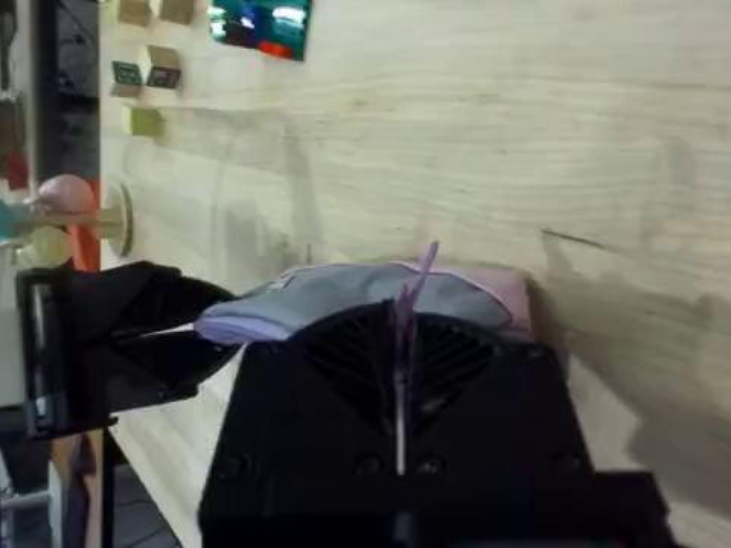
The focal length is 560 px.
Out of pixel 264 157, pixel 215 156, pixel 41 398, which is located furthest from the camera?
pixel 215 156

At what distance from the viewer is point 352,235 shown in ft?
1.218

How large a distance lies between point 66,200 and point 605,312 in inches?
28.66

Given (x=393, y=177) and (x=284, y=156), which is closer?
(x=393, y=177)

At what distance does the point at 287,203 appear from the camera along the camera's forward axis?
43.4cm

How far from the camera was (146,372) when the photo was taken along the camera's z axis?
0.338 metres

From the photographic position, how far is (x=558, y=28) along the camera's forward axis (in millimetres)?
242

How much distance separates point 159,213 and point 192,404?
0.224 m

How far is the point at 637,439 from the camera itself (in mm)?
227

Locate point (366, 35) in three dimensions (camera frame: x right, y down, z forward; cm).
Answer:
(0.1, -15.0, 34.7)

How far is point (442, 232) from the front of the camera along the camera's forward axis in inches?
12.09

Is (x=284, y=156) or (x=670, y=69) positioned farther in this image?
(x=284, y=156)

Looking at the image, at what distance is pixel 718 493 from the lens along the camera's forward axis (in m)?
0.203

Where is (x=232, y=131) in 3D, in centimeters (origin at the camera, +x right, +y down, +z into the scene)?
(-11.9, -12.8, 50.3)

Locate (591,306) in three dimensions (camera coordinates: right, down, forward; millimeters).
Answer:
(99, 14, 239)

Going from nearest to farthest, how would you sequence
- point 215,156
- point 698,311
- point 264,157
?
point 698,311
point 264,157
point 215,156

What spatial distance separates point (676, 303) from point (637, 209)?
4.0 centimetres

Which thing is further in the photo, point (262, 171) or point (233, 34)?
point (262, 171)

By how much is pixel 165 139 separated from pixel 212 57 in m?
0.148

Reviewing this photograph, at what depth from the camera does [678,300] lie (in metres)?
0.210

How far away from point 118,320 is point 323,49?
0.223 metres

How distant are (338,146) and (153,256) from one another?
0.398 metres

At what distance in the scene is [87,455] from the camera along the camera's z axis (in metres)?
1.569
